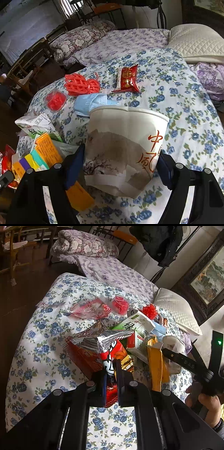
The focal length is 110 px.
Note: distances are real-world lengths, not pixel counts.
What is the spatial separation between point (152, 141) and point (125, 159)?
0.03 meters

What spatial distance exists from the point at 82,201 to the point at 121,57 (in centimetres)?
30.1

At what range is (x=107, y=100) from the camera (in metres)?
0.15

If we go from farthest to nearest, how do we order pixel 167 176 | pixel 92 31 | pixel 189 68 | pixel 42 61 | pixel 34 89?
1. pixel 42 61
2. pixel 34 89
3. pixel 92 31
4. pixel 189 68
5. pixel 167 176

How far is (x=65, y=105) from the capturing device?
0.710 feet

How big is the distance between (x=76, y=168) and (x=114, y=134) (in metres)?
0.05

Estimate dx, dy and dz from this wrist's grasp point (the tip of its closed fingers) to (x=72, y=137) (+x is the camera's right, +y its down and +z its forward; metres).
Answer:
(-0.075, -0.002, 0.037)

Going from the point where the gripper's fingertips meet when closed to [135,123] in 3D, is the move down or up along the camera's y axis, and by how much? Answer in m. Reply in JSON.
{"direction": "up", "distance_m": 0.033}

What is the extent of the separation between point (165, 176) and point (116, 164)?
43mm

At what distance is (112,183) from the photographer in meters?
0.08

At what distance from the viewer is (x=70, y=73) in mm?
1413

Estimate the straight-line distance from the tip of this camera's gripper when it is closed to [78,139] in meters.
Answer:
0.07

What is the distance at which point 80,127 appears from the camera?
0.17m

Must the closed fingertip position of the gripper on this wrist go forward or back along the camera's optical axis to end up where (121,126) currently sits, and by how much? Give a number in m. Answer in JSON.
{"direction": "back", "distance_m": 0.036}

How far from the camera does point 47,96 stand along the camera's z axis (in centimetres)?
21.3

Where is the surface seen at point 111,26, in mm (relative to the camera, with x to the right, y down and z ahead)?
(-29, -1105, 1047)

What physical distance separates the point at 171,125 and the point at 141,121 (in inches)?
2.47

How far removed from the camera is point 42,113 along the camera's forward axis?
0.13 m

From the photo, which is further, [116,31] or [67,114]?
[116,31]

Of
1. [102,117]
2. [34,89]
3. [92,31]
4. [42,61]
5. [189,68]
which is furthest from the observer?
[42,61]

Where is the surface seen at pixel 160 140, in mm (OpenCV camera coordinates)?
(43, 25, 85)

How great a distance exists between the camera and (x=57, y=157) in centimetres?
10.4

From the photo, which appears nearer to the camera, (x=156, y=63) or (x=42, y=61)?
(x=156, y=63)

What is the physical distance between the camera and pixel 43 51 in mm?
1793

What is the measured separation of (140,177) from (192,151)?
0.07m

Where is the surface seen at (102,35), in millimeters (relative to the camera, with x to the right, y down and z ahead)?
(-127, -940, 1048)

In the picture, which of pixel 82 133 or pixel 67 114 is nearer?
pixel 82 133
